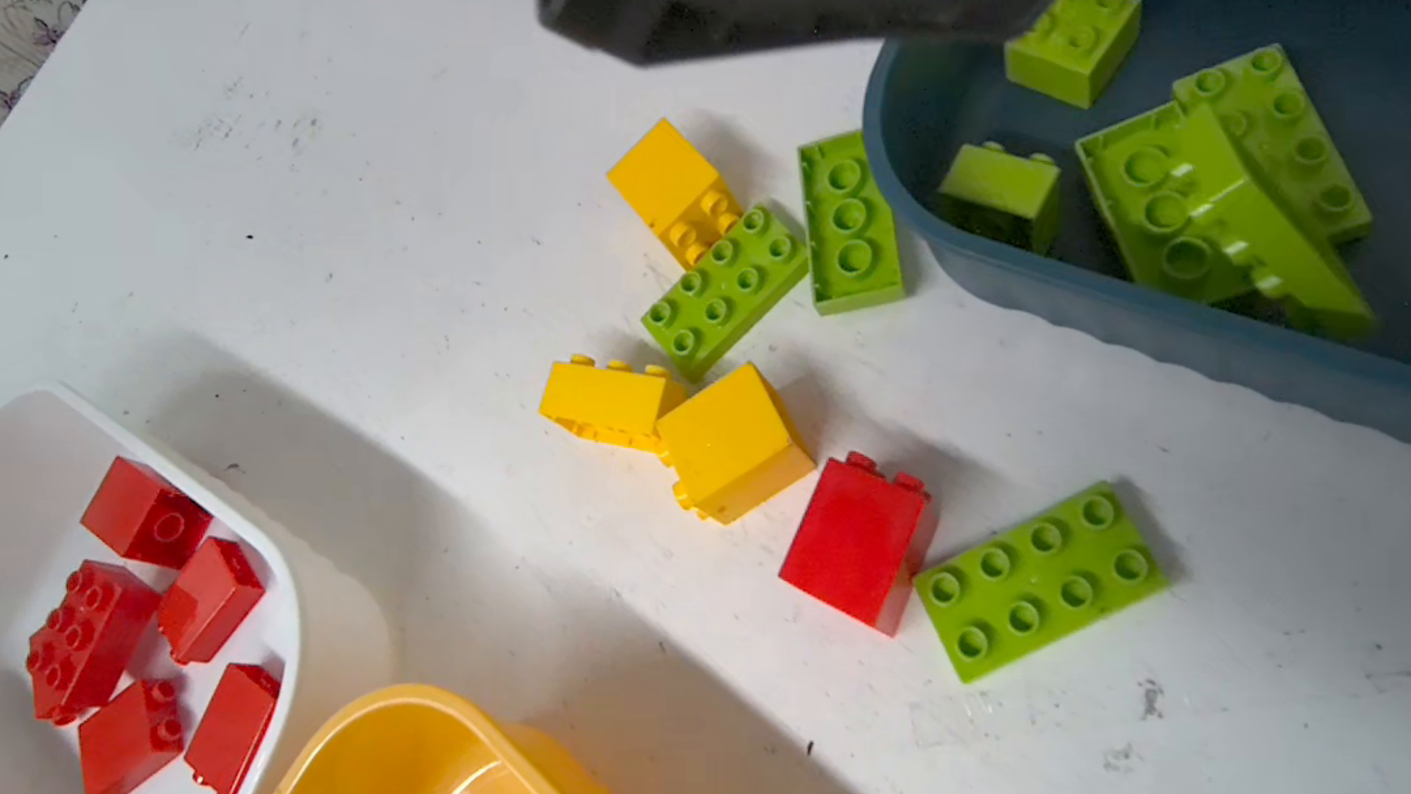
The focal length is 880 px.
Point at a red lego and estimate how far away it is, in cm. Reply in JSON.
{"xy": [871, 519], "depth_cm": 25.9}
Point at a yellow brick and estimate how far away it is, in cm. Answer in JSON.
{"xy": [731, 448], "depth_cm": 28.5}
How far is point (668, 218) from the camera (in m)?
0.325
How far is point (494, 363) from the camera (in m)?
0.375
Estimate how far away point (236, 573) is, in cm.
37.6
